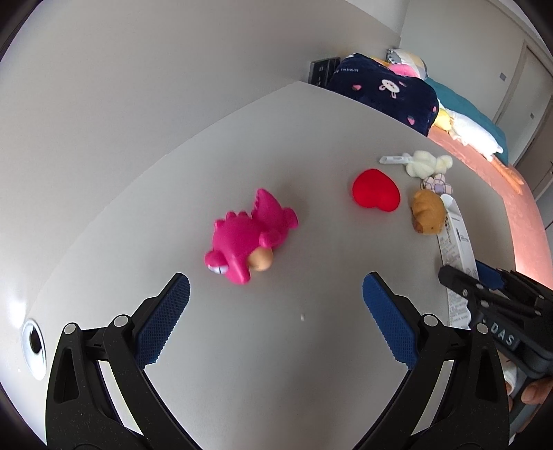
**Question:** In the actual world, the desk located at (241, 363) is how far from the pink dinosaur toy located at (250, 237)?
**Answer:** roughly 80 mm

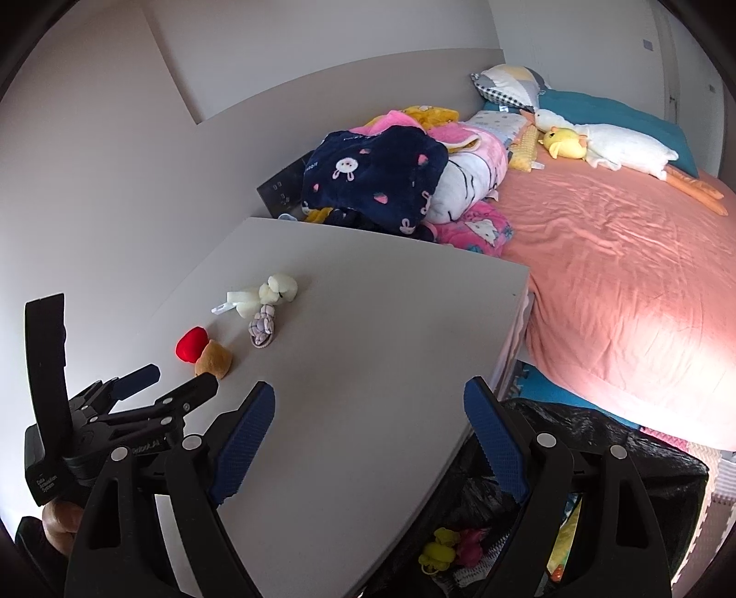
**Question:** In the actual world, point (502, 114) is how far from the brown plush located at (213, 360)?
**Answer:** roughly 1550 mm

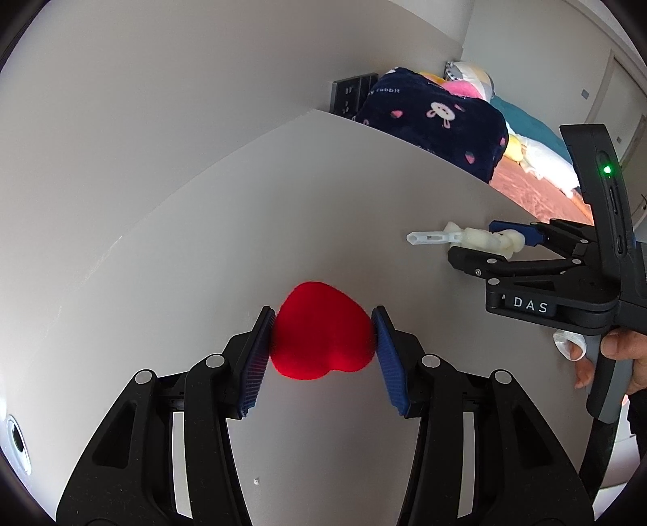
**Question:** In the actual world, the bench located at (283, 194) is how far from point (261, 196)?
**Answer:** roughly 19 mm

